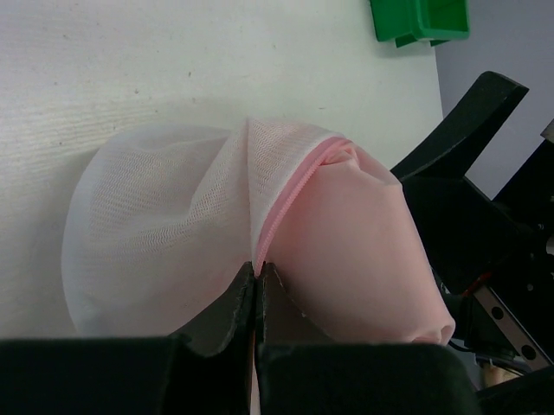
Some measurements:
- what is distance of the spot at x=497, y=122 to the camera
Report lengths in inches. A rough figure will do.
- The spot at x=497, y=122 sits about 6in away.
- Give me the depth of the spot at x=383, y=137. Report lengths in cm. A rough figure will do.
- About 46cm from the camera.
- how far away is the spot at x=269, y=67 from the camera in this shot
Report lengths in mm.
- 298mm.
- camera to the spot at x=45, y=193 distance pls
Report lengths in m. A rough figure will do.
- Close to 0.17m.
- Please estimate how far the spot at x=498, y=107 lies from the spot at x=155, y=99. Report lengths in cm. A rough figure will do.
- About 20cm.
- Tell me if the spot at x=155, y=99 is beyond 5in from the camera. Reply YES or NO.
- YES
